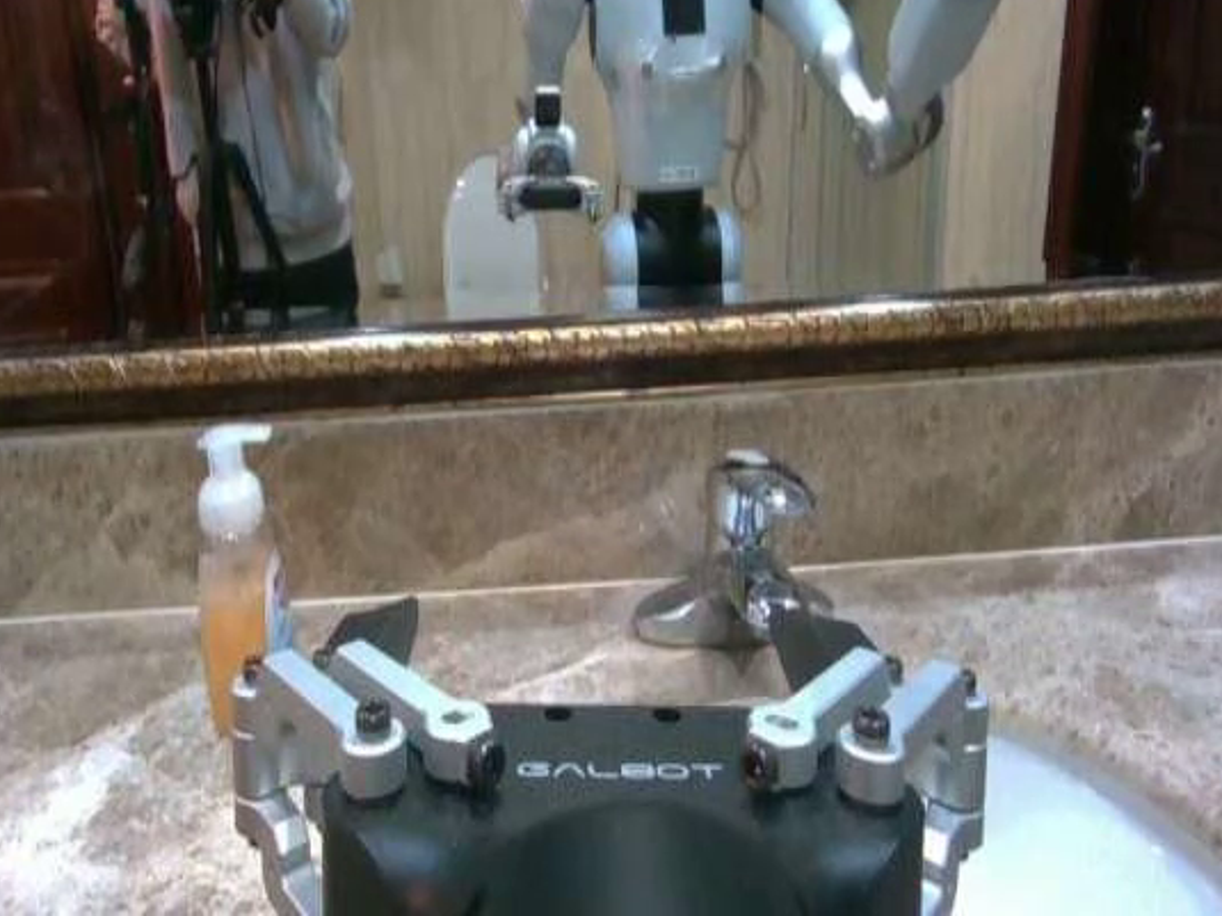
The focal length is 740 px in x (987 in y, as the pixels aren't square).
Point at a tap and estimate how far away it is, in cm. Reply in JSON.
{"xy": [738, 483], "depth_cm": 44.0}
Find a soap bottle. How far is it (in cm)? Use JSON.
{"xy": [245, 620], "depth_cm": 45.4}
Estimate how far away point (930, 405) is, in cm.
54.2
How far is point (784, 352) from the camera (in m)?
0.533
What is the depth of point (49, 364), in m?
0.532
